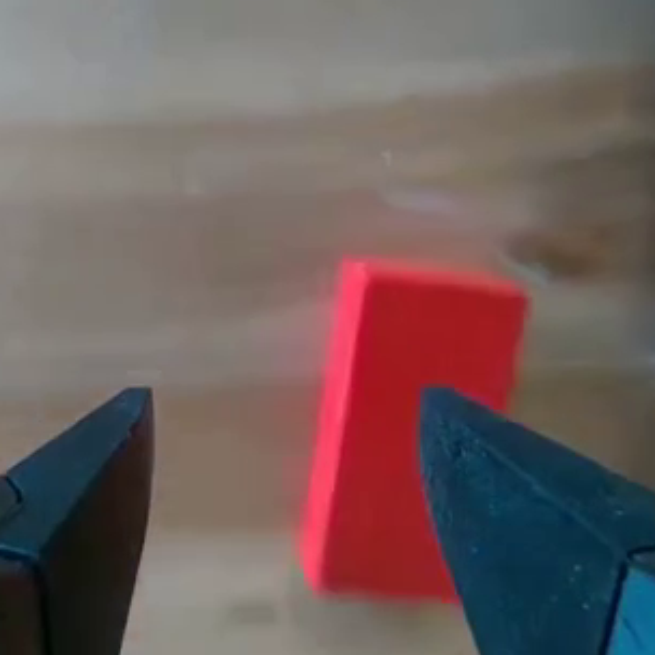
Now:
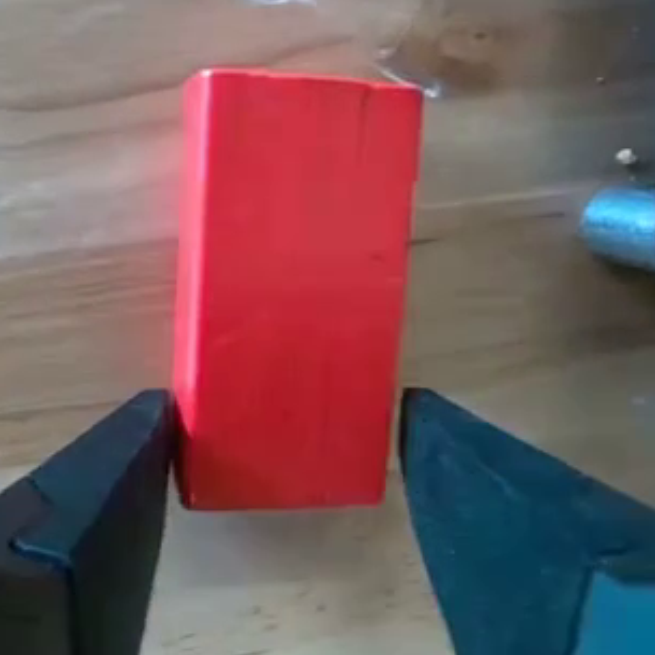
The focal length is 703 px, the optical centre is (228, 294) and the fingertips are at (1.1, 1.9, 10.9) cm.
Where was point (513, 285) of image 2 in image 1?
[602, 428]
